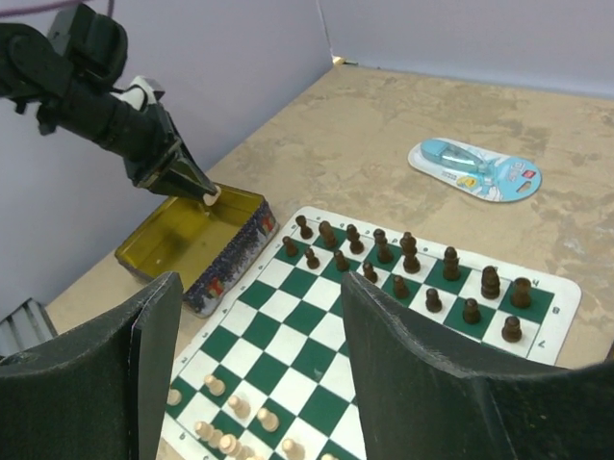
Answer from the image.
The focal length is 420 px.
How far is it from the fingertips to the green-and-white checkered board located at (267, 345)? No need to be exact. Approximately 0.33 m
